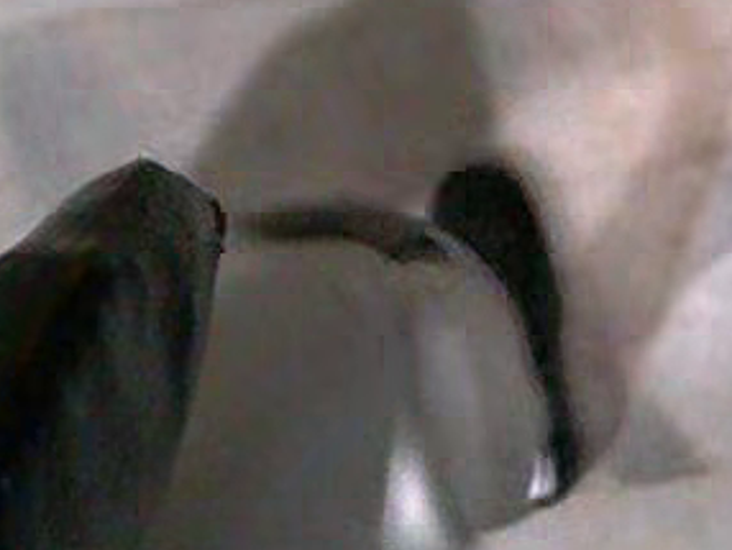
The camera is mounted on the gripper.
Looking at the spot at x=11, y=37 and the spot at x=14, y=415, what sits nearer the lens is the spot at x=14, y=415.
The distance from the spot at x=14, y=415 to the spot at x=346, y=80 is 552 millimeters.
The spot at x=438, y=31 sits 591 millimeters from the camera.
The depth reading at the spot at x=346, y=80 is 604 millimeters.
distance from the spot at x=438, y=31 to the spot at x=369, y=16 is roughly 41 millimeters
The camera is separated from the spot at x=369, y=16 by 596 millimeters.
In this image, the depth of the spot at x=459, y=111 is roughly 597 millimeters.
